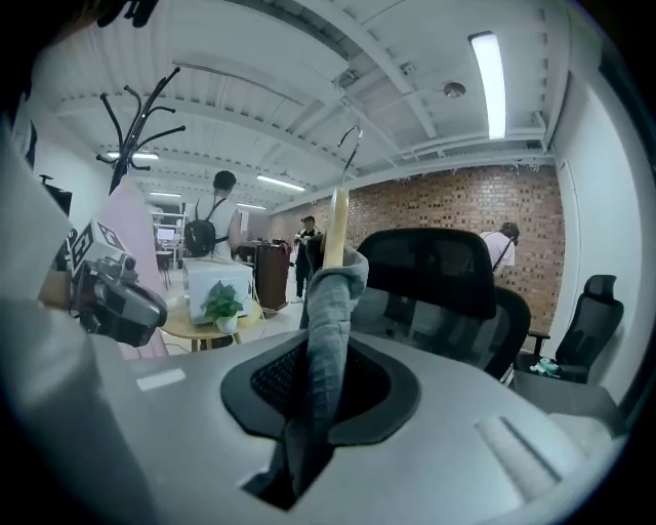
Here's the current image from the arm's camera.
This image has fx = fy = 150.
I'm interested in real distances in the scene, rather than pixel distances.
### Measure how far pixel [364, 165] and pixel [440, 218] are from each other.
Somewhere around 192.5 cm.

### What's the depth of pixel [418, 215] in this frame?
217.8 cm from the camera.

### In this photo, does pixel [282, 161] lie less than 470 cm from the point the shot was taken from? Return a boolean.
True

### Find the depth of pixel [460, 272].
About 24.5 cm from the camera.

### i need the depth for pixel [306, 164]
It's 314.0 cm away.

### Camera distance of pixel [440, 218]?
About 192.1 cm.

